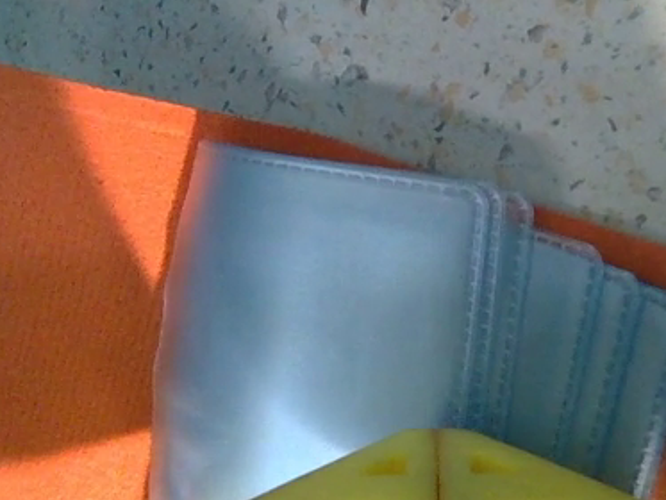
Point (652, 11) and point (199, 72): which one is nearer to the camera?
Answer: Point (652, 11), by the look of it.
Kindly provide the distance between point (652, 11) and point (656, 288).
Answer: ~3.4 centimeters
Determine whether point (341, 247) is located at a distance greater than 6.5 centimeters from the camera.
Answer: yep
What's the distance from my viewpoint to point (649, 263)?
Answer: That's 8.0 centimeters.
